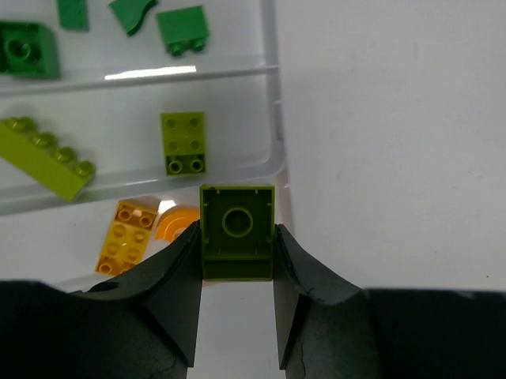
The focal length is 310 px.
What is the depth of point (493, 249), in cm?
37.7
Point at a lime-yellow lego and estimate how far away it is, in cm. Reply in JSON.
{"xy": [32, 150], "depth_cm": 20.1}
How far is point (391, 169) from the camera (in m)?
0.310
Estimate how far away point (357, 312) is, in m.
0.039
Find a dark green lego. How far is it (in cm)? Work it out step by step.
Position in the image: (236, 213)
Edges: (237, 186), (237, 279)
Size in the image = 279 - 186 = 93 px
Real size ~ 4.1 cm
Distance from the camera = focal length * real size / size in the image = 310 * 4.1 / 93 = 13.7 cm
